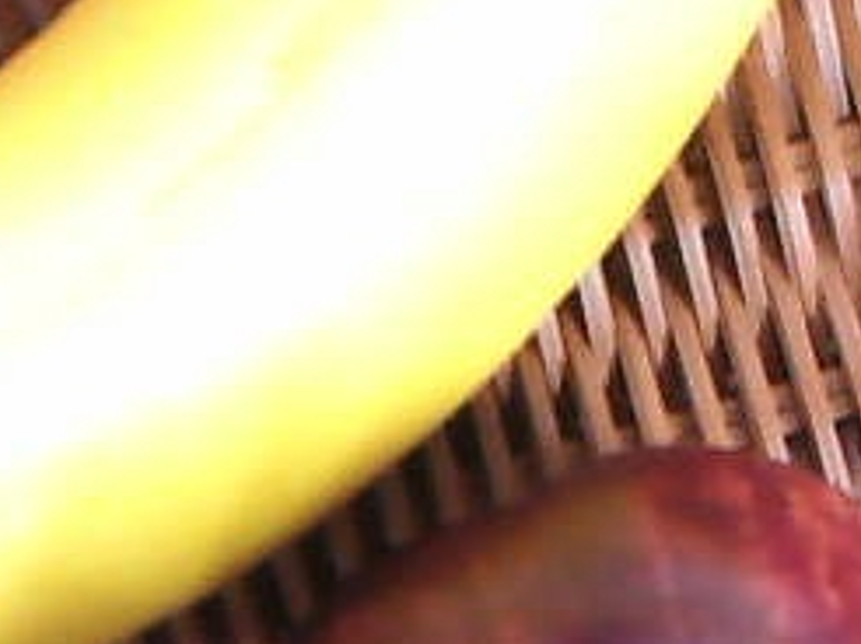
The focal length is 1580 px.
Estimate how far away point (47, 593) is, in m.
0.111
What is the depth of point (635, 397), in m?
0.155
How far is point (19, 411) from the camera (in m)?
0.104
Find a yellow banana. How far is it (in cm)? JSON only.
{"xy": [1, 393], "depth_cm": 10.4}
